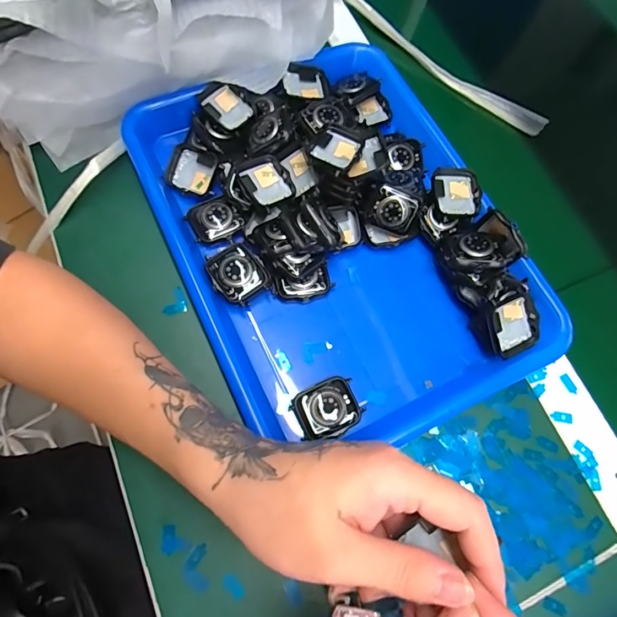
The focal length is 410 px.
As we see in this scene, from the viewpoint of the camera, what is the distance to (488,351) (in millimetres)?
320

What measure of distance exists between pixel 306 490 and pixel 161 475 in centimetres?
13.7

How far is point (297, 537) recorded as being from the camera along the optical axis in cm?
18.0

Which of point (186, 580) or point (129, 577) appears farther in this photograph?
point (129, 577)

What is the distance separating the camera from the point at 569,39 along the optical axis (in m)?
1.829

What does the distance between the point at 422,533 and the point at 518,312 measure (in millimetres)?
179

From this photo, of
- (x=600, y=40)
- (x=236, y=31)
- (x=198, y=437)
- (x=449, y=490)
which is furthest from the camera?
(x=600, y=40)

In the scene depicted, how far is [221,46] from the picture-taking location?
0.335 metres

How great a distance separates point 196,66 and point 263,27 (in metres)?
0.063

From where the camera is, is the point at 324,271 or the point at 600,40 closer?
the point at 324,271

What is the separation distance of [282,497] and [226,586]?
0.125m

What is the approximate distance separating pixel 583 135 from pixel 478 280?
76.91 inches

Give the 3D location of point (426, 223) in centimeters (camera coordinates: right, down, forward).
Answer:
(9.6, -6.9, 33.8)

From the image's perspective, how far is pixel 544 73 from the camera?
2071mm

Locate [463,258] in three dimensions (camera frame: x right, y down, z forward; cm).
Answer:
(11.7, -3.8, 31.2)

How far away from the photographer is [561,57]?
1970 millimetres

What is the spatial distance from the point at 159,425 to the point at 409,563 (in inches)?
5.31

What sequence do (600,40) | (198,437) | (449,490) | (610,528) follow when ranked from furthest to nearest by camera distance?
(600,40) → (610,528) → (198,437) → (449,490)

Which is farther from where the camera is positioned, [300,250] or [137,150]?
[137,150]

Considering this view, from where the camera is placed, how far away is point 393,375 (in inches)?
12.37

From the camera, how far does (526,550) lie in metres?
0.283

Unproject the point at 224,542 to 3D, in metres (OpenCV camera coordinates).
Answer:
(-0.055, 0.153, 0.270)

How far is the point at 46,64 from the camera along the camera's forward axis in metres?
0.281
